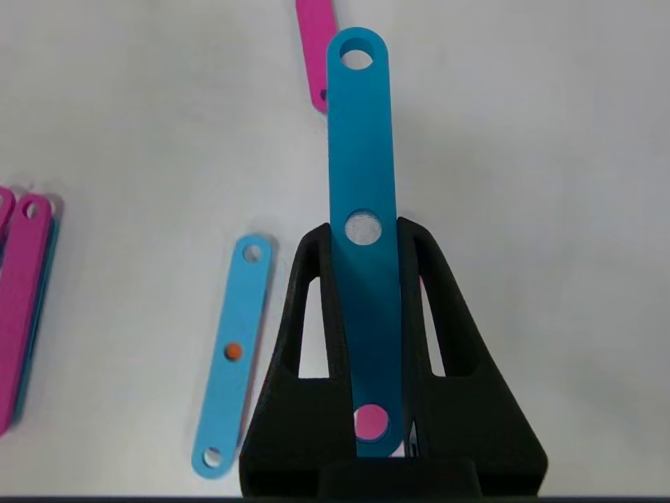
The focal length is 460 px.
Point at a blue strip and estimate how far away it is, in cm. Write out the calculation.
Location: (361, 135)
Edges: (332, 243), (396, 240)
Span in the image = √((396 - 332)² + (243 - 240)²) = 64 px
Real span ≈ 1.8 cm
Depth = focal length · real span / span in the image = 460 · 1.8 / 64 = 12.9 cm
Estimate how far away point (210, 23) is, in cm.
26.8
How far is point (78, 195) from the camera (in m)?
0.258
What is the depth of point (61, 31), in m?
0.276
